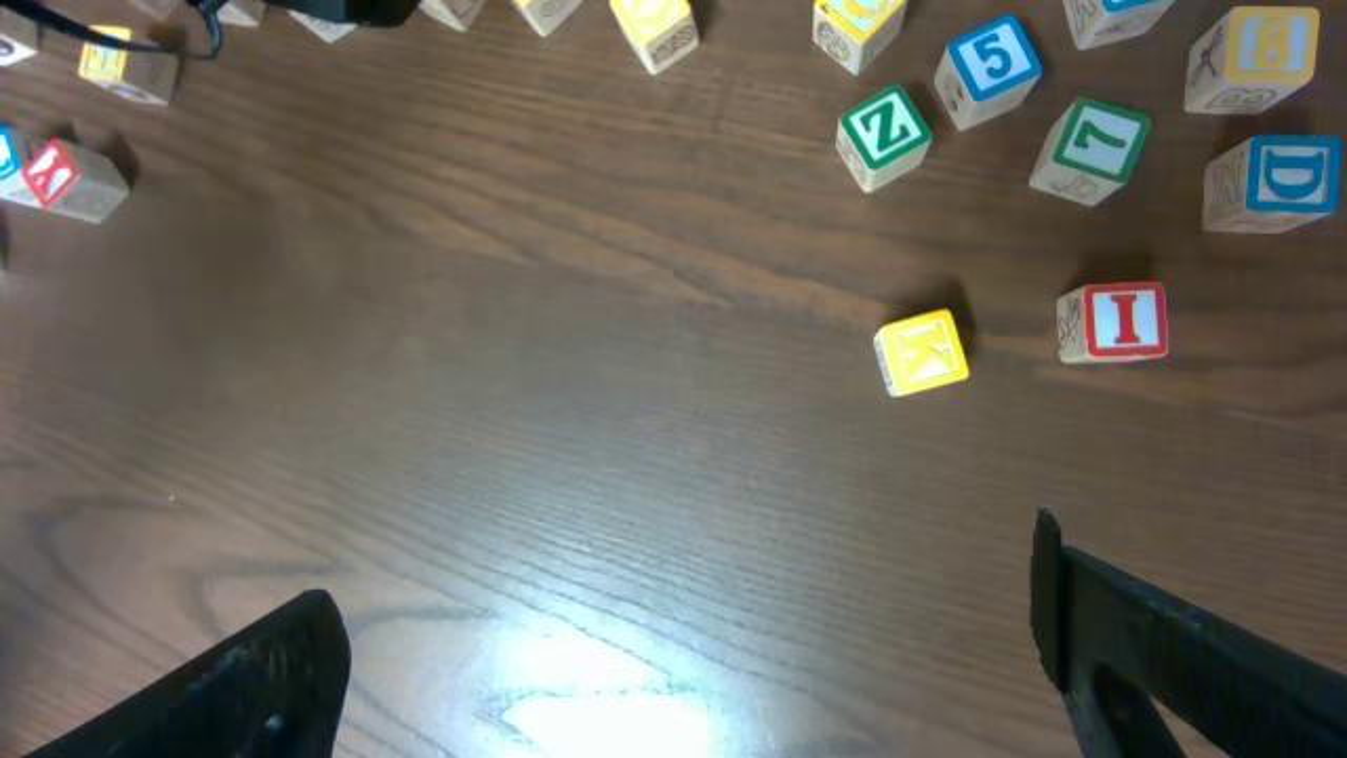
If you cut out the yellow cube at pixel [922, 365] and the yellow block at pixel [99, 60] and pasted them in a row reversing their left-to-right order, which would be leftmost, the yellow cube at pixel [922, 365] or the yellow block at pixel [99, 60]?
the yellow cube

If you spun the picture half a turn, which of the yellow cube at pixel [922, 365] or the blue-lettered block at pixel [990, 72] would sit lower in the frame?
the blue-lettered block

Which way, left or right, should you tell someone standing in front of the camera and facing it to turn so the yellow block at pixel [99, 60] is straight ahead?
right

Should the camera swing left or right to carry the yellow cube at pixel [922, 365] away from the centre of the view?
left

